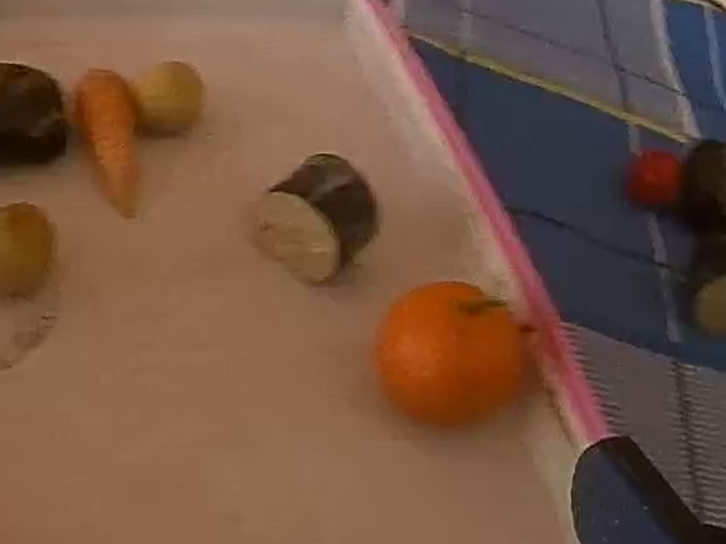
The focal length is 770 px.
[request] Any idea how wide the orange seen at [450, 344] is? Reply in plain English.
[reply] The physical width of the orange seen at [450, 344] comes out to 1.6 inches.
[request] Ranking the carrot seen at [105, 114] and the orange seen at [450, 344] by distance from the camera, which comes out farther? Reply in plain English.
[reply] Of the carrot seen at [105, 114] and the orange seen at [450, 344], the more distant from the viewpoint is the carrot.
